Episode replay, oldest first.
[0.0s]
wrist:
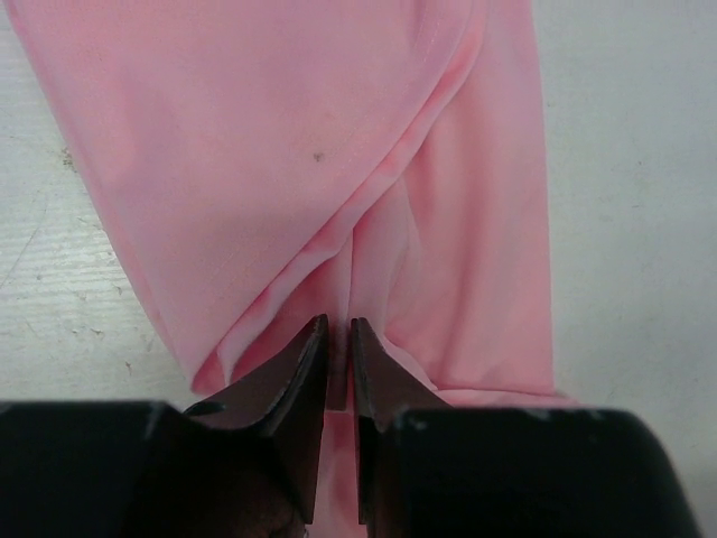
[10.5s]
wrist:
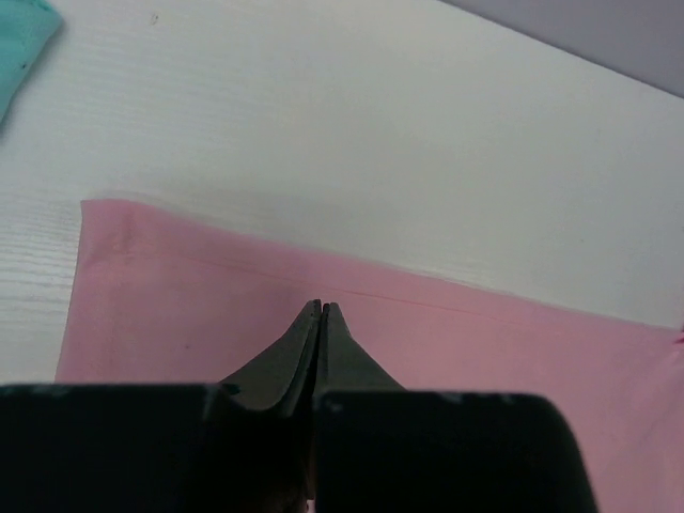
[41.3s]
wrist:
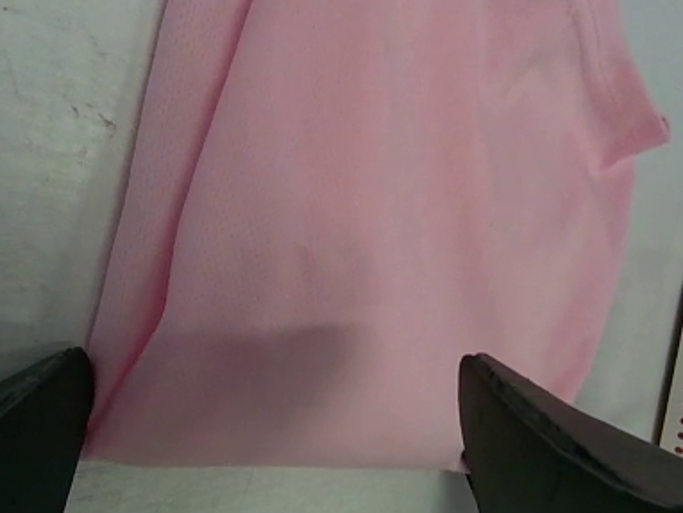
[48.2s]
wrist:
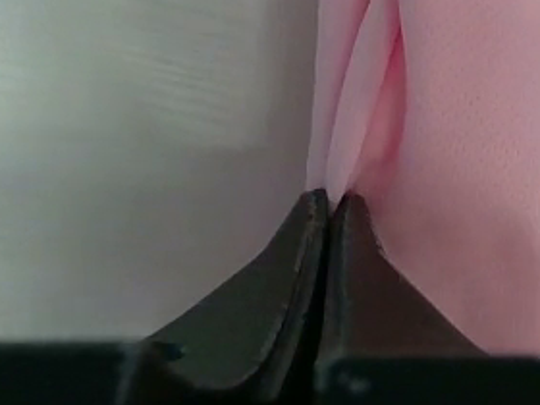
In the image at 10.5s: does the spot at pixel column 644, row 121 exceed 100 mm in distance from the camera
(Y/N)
Y.
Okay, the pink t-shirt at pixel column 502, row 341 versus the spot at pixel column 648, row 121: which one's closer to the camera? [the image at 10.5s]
The pink t-shirt at pixel column 502, row 341.
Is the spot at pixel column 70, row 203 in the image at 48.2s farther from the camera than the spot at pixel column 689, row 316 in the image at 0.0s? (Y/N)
N.
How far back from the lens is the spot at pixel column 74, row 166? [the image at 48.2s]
171 mm.
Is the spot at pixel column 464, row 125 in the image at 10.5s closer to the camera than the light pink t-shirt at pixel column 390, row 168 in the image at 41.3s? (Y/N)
N.
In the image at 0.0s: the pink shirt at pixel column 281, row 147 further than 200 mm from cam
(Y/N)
N.
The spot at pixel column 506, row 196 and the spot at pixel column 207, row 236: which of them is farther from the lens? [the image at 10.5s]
The spot at pixel column 506, row 196.
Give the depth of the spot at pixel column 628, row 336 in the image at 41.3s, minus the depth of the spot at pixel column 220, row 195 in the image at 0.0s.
287 mm.
